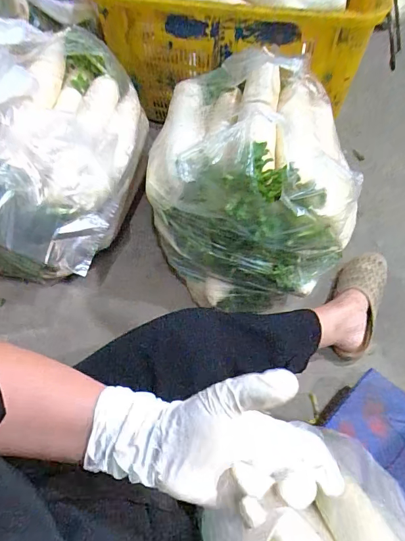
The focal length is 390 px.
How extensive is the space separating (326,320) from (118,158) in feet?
1.635

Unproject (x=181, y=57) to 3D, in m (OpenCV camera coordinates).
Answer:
(-0.049, -0.504, 0.925)

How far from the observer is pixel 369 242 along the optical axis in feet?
3.282

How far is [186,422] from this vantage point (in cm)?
28.8

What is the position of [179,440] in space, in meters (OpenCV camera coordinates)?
(-0.017, 0.125, 0.288)

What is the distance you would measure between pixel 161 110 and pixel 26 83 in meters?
0.471

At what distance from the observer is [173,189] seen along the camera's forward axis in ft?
2.165

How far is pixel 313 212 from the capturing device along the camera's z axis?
58.0 centimetres

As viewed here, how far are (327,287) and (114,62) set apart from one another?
647mm

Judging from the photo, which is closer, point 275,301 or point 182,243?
point 182,243

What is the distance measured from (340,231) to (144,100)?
27.08 inches

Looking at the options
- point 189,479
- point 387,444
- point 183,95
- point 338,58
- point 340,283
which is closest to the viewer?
point 189,479

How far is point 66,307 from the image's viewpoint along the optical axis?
89.1 cm

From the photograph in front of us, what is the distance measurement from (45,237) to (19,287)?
30.2 centimetres

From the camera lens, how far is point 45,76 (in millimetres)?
716

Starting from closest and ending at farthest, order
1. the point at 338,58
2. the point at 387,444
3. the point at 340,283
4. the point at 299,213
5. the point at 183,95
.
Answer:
the point at 299,213
the point at 387,444
the point at 183,95
the point at 340,283
the point at 338,58

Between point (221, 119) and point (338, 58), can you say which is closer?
point (221, 119)

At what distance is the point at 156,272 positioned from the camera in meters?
0.893

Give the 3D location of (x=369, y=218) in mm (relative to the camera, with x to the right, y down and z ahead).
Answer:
(435, -136, 1021)

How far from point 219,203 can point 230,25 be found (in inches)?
19.86

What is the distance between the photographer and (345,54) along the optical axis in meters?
0.921

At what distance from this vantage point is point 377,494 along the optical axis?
1.752ft

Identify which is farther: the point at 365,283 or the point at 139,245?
the point at 139,245
